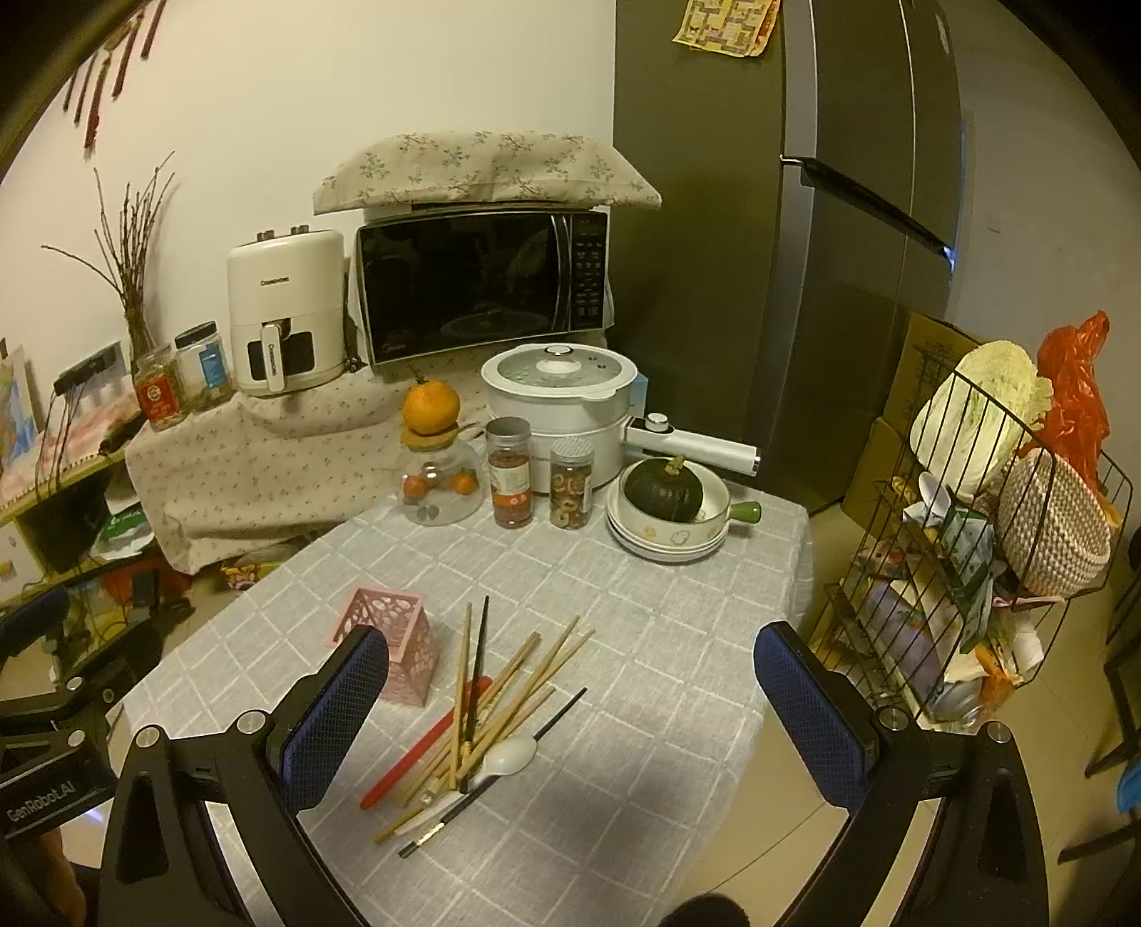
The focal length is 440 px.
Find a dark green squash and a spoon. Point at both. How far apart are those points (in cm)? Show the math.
Dark green squash: at (663, 487), depth: about 53.6 cm
Spoon: at (508, 758), depth: about 35.2 cm
Difference in the image plane: about 30.6 cm
Depth difference = 53.6 - 35.2 = 18.4 cm
Straight-line distance = sqrt(difference in the image plane^2 + depth difference^2) = sqrt(30.6^2 + 18.4^2) = 35.7 cm
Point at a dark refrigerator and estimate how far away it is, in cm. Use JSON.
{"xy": [806, 168], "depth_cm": 47.6}
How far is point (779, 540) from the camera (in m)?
0.601
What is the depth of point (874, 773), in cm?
5.5
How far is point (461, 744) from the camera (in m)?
0.347
